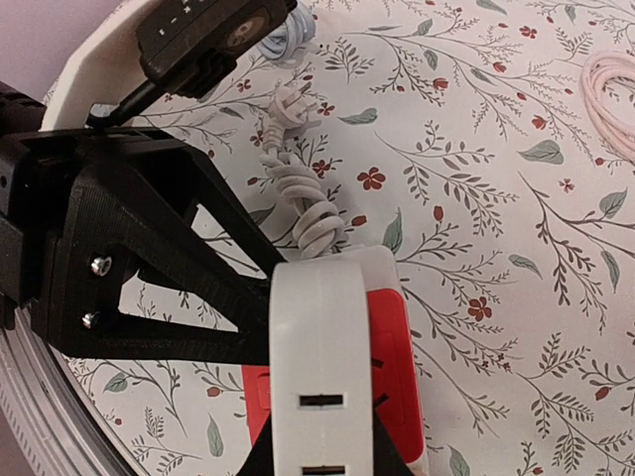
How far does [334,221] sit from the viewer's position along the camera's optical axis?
0.186 metres

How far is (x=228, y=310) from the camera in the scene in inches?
3.73

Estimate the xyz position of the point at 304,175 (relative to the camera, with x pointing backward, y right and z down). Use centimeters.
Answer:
(-21.5, -0.9, -3.9)

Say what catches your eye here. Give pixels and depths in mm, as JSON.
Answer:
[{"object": "white slotted block", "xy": [317, 376], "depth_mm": 64}]

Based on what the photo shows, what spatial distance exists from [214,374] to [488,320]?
0.174 m

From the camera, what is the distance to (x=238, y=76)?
27.3 cm

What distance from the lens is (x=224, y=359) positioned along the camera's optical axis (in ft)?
0.335

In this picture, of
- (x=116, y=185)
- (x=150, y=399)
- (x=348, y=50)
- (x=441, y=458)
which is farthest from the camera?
(x=348, y=50)

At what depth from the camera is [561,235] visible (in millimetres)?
172

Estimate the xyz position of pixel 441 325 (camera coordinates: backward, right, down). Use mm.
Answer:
(-179, 69, 50)

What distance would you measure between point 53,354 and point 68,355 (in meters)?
0.259

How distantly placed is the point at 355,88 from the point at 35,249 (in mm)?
227

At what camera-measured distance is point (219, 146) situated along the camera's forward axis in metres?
0.254

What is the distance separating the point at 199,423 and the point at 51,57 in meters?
0.620

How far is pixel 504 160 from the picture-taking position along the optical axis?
194 mm

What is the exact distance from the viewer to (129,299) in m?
0.239

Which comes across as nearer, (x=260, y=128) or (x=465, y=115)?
(x=465, y=115)

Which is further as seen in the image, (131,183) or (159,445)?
(159,445)
